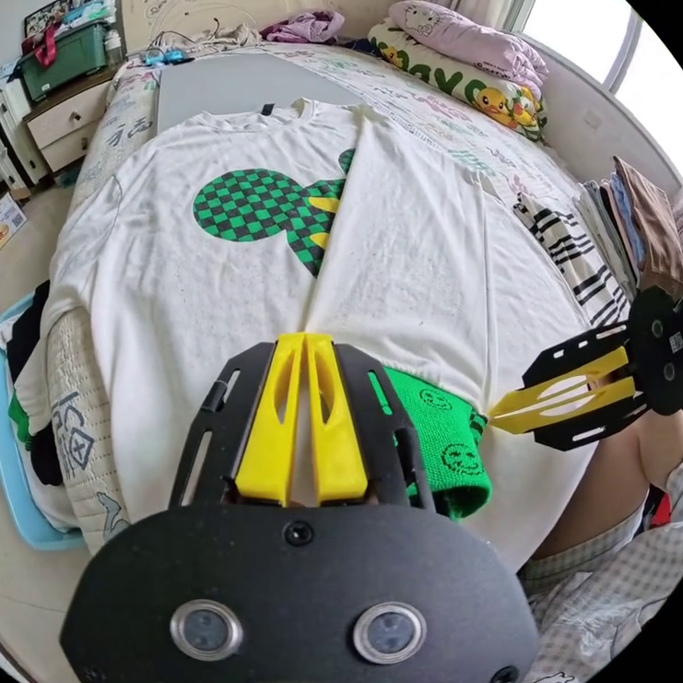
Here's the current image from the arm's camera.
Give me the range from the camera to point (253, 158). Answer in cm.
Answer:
The camera is 37.4cm from point (253, 158).
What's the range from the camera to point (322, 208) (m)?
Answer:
It's 0.351m away.
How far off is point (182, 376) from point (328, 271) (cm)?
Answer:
roughly 20.2cm
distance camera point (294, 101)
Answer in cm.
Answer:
Looks like 50.2cm.
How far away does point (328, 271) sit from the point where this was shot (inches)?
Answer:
11.8in or so.
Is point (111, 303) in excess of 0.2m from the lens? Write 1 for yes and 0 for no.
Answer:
1
